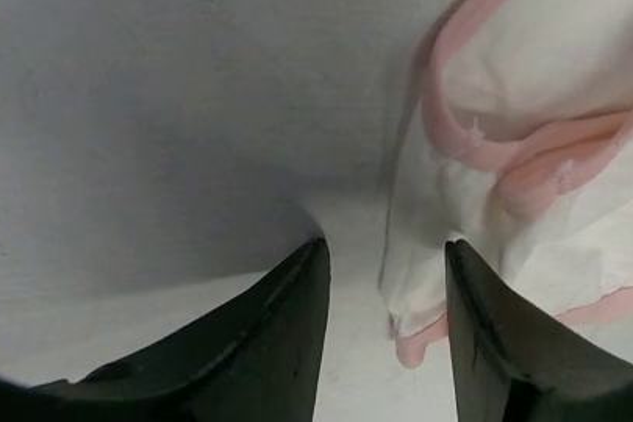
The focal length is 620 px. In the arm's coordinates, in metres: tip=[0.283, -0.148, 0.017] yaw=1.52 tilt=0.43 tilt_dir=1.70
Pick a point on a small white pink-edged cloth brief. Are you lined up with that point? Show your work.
Small white pink-edged cloth brief: pixel (586, 124)
Spot straight below the gripper: (376, 229)
Offset right in the image ≈ 0.053 m
Offset up in the image ≈ 0.021 m
Image right, in the arm's axes = (cos(yaw), sin(yaw)) = (cos(1.52), sin(1.52)) = (0.051, 0.999)
Image up, in the arm's axes = (-sin(yaw), cos(yaw)) = (-0.999, 0.051)
Move = offset right * image right + offset up * image up = 0.053 * (0.051, 0.999) + 0.021 * (-0.999, 0.051) = (-0.018, 0.054) m
Goal = tip + move = (0.283, -0.148) + (-0.018, 0.054) = (0.265, -0.094) m
Length of the move = sqrt((-0.018)^2 + 0.054^2) = 0.057 m
Lined up (within 0.02 m)? 0.057 >= 0.02, so no
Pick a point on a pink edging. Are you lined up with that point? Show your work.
Pink edging: pixel (632, 300)
Spot straight below the gripper: (376, 229)
Offset right in the image ≈ 0.095 m
Offset up in the image ≈ -0.079 m
Image right, in the arm's axes = (cos(yaw), sin(yaw)) = (cos(1.52), sin(1.52)) = (0.051, 0.999)
Image up, in the arm's axes = (-sin(yaw), cos(yaw)) = (-0.999, 0.051)
Move = offset right * image right + offset up * image up = 0.095 * (0.051, 0.999) + (-0.079) * (-0.999, 0.051) = (0.084, 0.091) m
Goal = tip + move = (0.283, -0.148) + (0.084, 0.091) = (0.367, -0.057) m
Length of the move = sqrt(0.084^2 + 0.091^2) = 0.124 m
Lined up (within 0.02 m)? 0.124 >= 0.02, so no
